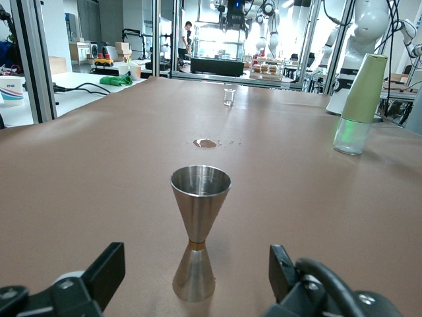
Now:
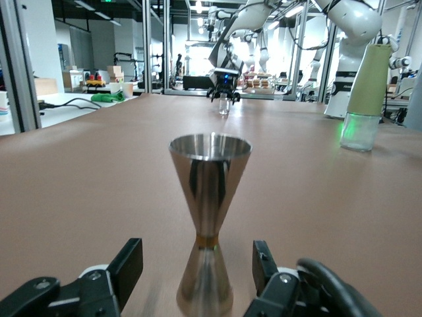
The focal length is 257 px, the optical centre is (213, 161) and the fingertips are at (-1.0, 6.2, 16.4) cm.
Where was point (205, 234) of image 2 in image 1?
[195, 241]
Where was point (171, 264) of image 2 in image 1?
[170, 256]
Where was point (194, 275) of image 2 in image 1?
[185, 269]
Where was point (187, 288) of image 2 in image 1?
[180, 277]
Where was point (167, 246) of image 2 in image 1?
[166, 241]
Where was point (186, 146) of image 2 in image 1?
[184, 179]
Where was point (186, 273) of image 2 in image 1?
[180, 267]
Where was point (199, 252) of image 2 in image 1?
[190, 253]
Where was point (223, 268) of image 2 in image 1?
[208, 264]
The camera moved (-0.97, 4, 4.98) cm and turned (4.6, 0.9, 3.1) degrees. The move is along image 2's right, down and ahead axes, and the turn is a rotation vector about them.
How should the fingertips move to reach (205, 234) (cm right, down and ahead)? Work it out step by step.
Same point in image 1: (195, 241)
Lens distortion: small
Without the rotation = (195, 241) rotated by (-4.6, -0.9, -3.1) degrees = (195, 265)
Disparity in y = 265 - 234 = 31 px
Pixels from centre = 265 - 161 = 104 px
Depth = (focal length * move down - pixels from centre * move ahead) / disparity = (257 * 4 - 104 * 4.98) / 31 = (1028 - 517.92) / 31 = 510.08 / 31 = 16.5 cm
Right of the camera = (x - centre x) * depth / focal length = (205 - 213) * 16.5 / 257 = -0.5 cm
Down from the camera = (y - centre y) * depth / focal length = (234 - 161) * 16.5 / 257 = 4.7 cm
Offset = (right, down, depth) - fingertips = (-0.5, 4.7, 16.5) - (-1.0, 6.2, 16.4) = (0.5, -1.5, 0.1) cm
Between the fingers? maybe
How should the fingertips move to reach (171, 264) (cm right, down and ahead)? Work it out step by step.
Same point in image 1: (170, 256)
Lens distortion: small
Without the rotation = (170, 256) rotated by (-4.6, -0.9, -3.1) degrees = (170, 283)
Disparity in y = 283 - 264 = 19 px
Pixels from centre = 283 - 161 = 122 px
Depth = (focal length * move down - pixels from centre * move ahead) / disparity = (257 * 4 - 122 * 4.98) / 19 = (1028 - 607.56) / 19 = 420.44 / 19 = 22.1 cm
Right of the camera = (x - centre x) * depth / focal length = (171 - 213) * 22.1 / 257 = -3.6 cm
Down from the camera = (y - centre y) * depth / focal length = (264 - 161) * 22.1 / 257 = 8.9 cm
Offset = (right, down, depth) - fingertips = (-3.6, 8.9, 22.1) - (-1.0, 6.2, 16.4) = (-2.6, 2.7, 5.7) cm
Between the fingers? no
